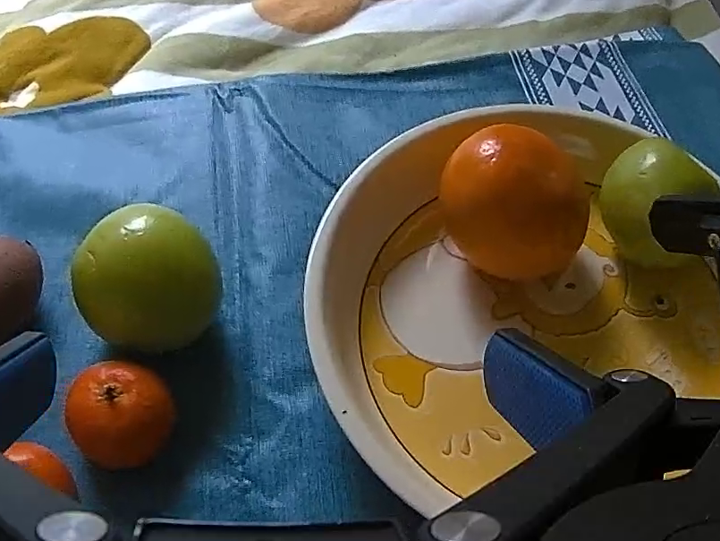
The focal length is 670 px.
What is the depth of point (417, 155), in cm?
28.2
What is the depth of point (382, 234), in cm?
27.3
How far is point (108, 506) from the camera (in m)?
0.212
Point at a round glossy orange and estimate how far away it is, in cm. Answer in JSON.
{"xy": [512, 189], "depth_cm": 23.3}
